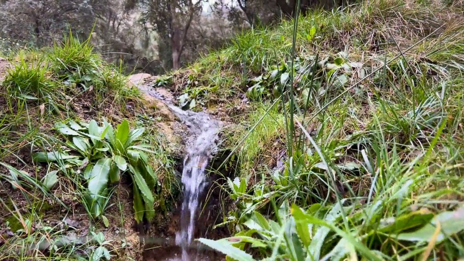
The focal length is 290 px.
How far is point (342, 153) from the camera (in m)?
0.778
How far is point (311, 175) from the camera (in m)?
0.757
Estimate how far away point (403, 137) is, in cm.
75.0
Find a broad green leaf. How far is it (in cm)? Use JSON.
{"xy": [322, 232], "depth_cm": 52.6}
